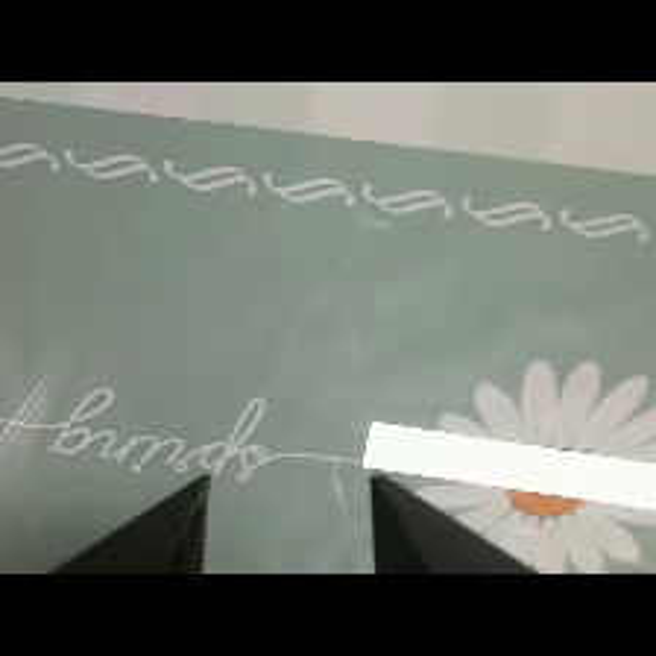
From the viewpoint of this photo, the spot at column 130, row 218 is 9.7 in away.
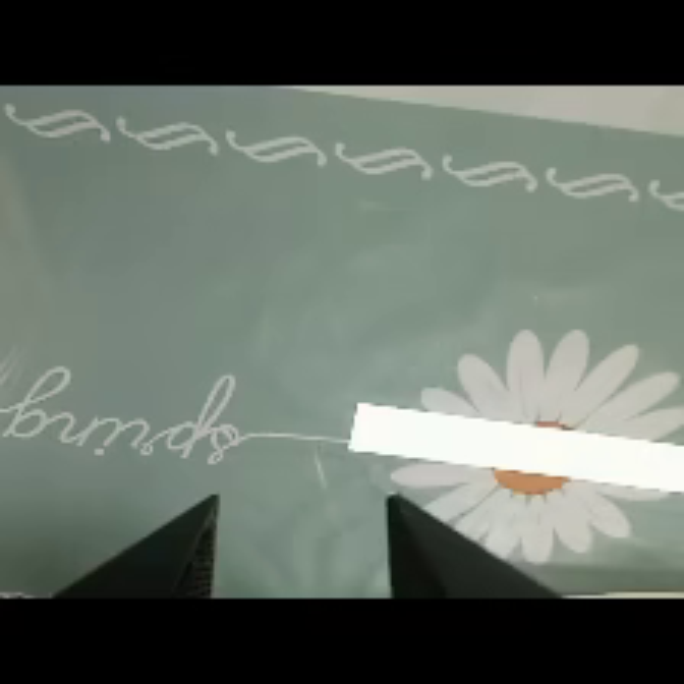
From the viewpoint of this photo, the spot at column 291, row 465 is 11.7 in away.
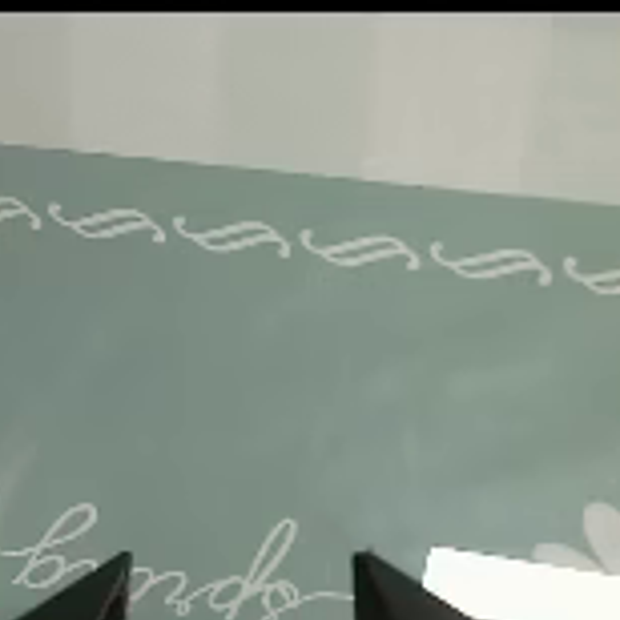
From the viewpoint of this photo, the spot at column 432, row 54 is 9.2 in away.
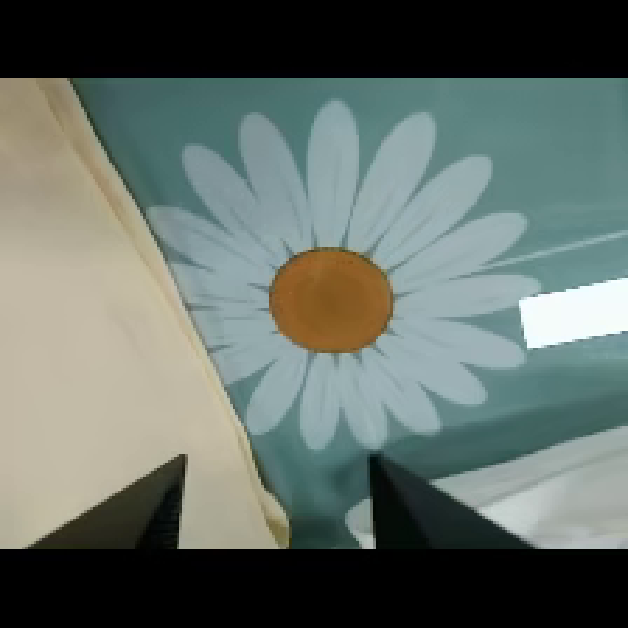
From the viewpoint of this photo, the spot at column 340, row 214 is 7.1 in away.
